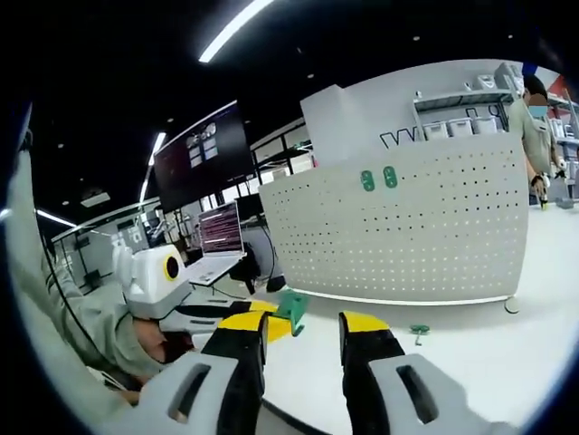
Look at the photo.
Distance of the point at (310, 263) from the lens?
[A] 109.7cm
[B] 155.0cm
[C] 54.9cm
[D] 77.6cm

[C] 54.9cm

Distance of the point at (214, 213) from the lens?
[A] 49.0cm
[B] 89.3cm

[B] 89.3cm

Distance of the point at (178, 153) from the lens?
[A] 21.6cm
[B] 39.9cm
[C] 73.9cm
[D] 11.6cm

[C] 73.9cm

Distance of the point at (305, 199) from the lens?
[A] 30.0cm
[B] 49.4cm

[B] 49.4cm

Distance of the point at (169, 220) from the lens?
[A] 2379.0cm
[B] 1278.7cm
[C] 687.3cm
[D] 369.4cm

[D] 369.4cm

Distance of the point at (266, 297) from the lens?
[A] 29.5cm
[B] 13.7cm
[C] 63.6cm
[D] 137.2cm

[C] 63.6cm

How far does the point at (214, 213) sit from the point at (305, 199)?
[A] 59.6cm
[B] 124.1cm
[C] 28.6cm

[A] 59.6cm

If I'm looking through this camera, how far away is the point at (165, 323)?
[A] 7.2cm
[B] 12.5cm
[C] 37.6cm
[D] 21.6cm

[B] 12.5cm

